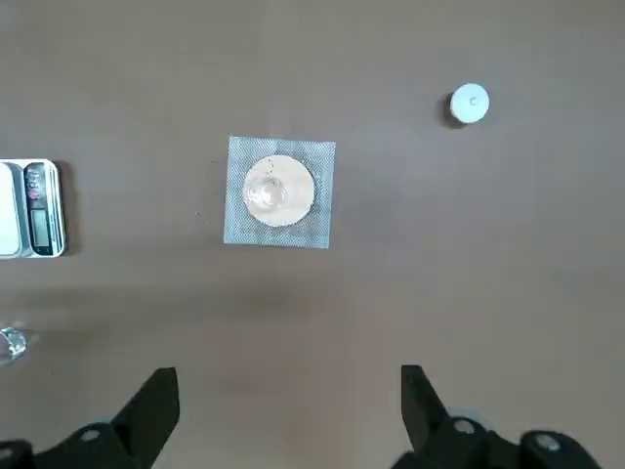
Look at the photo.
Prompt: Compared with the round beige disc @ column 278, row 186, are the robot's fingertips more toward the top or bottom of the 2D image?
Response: bottom

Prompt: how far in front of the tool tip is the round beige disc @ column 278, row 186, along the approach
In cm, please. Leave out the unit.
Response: 29.2

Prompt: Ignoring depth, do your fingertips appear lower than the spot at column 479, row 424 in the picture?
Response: no

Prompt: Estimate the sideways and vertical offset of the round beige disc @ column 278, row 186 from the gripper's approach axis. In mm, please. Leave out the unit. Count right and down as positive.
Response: -33, -79

